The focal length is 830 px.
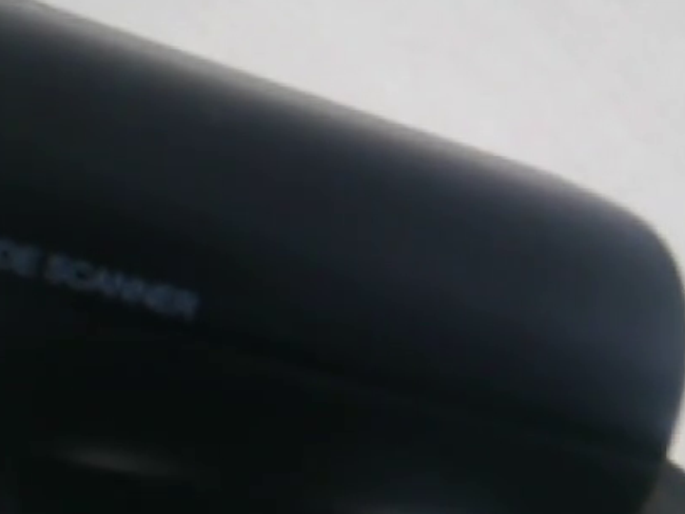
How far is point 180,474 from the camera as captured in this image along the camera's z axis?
0.227ft

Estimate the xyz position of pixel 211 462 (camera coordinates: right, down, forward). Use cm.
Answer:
(-1.0, 1.6, 6.8)

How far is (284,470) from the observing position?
0.228 feet

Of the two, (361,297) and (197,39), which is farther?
(197,39)

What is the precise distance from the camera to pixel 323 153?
0.068 m

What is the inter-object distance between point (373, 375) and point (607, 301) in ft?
0.072

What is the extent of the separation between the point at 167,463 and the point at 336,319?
18 millimetres

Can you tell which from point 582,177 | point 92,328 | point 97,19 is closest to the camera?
point 92,328

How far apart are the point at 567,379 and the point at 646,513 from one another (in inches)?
0.59

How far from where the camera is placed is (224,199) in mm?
63

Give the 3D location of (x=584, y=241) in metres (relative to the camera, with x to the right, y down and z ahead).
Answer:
(0.021, -0.001, 0.076)

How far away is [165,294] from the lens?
0.061m

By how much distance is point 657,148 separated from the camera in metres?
0.308

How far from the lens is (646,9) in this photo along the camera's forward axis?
306mm

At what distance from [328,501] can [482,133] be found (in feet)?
0.687

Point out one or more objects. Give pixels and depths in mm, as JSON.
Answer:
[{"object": "barcode scanner", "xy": [211, 285], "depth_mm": 62}]

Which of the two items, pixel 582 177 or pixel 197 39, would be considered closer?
pixel 197 39

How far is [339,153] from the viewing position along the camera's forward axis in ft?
0.225
